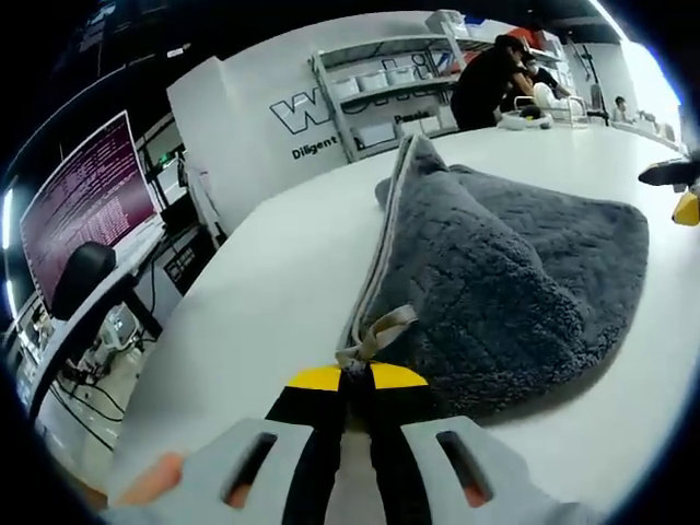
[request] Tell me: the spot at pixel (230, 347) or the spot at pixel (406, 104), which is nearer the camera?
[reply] The spot at pixel (230, 347).
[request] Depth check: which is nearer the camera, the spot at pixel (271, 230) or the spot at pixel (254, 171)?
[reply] The spot at pixel (271, 230).
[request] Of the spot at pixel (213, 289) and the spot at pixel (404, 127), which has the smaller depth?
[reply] The spot at pixel (213, 289).
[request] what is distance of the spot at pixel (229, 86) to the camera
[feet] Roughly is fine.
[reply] 6 ft.
